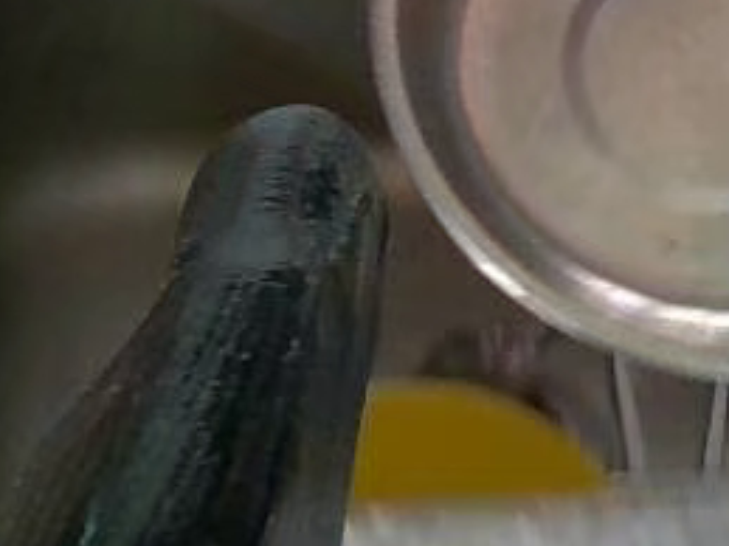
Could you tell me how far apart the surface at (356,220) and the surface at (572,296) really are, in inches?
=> 6.9
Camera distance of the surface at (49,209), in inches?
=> 17.2
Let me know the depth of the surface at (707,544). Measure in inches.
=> 5.7
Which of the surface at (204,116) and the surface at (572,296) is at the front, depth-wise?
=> surface at (572,296)
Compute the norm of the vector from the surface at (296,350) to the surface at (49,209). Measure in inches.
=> 15.2
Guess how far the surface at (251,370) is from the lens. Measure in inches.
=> 2.6
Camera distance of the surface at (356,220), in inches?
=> 3.4
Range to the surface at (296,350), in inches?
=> 2.7
